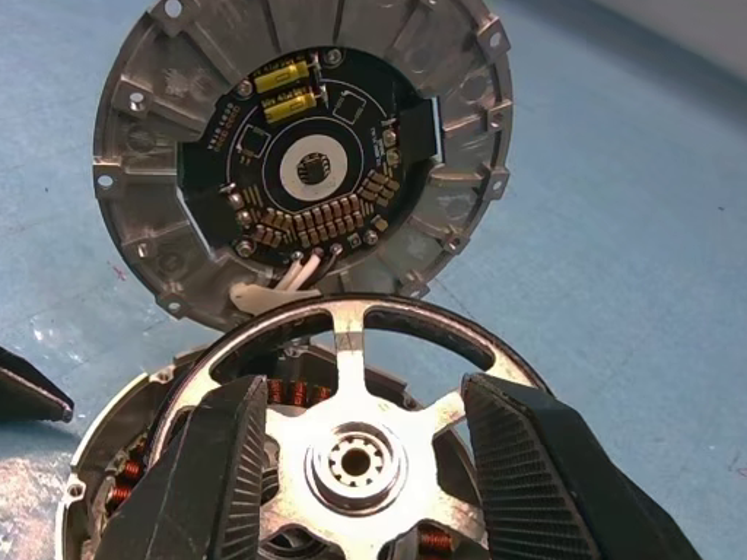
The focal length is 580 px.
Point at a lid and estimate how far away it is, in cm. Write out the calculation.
Pixel: (304, 131)
Edges: (95, 153), (505, 153)
Apparent size = 505 - 95 = 410 px
Actual size ≈ 8.9 cm
Depth = focal length × actual size / apparent size = 580 × 8.9 / 410 = 12.6 cm
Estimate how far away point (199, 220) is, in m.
0.13
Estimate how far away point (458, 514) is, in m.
0.11
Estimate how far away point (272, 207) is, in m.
0.13
